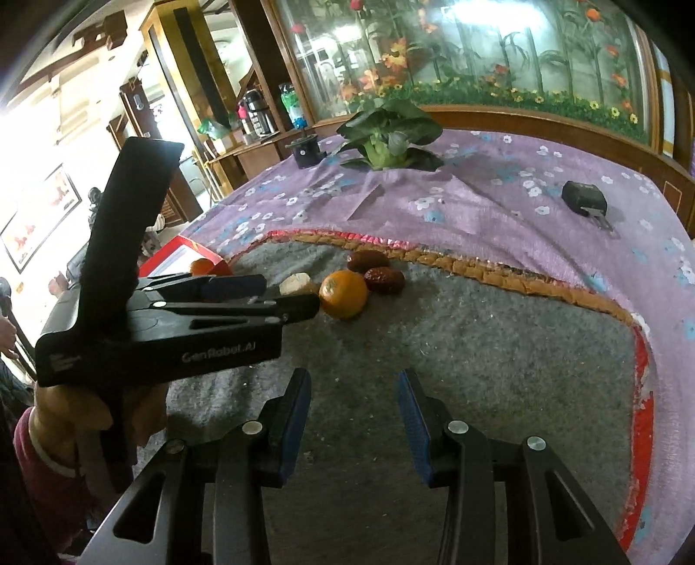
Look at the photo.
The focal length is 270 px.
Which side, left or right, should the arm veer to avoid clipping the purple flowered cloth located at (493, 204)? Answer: left
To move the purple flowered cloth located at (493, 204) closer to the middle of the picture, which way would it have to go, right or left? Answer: left
